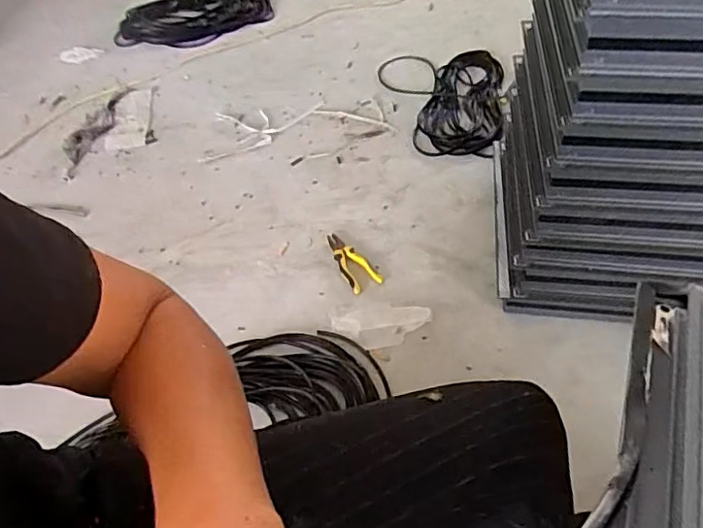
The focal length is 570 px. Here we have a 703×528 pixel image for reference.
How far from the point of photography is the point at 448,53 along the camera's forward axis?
1966 mm

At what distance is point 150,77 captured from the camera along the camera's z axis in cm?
177.8

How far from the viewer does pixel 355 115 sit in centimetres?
166.5

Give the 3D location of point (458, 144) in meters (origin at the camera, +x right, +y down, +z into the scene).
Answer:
(0.290, -0.324, 1.543)

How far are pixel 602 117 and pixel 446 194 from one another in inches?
23.90

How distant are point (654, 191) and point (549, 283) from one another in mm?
255

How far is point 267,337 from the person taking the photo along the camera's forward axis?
3.769ft

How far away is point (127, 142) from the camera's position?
62.21 inches

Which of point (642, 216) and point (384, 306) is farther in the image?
point (384, 306)

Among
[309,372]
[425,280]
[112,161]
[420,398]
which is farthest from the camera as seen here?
[112,161]

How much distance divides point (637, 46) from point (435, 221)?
0.673m

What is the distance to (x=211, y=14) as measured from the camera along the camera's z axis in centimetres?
203.0

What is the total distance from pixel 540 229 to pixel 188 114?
1086mm

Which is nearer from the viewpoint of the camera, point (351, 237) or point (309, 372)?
point (309, 372)

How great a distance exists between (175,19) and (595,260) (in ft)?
5.624

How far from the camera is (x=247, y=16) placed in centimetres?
197.6

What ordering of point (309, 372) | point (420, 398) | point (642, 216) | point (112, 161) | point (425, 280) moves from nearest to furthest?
point (420, 398)
point (642, 216)
point (309, 372)
point (425, 280)
point (112, 161)

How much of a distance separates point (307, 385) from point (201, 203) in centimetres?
59.1

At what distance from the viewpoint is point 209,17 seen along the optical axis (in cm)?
201.9

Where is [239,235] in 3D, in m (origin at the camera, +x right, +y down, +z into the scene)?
(-0.268, -0.068, 1.361)

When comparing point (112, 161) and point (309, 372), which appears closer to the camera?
point (309, 372)

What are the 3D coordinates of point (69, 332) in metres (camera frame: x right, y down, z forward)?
(-0.155, 0.038, 0.313)

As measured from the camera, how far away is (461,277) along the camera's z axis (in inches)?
50.31
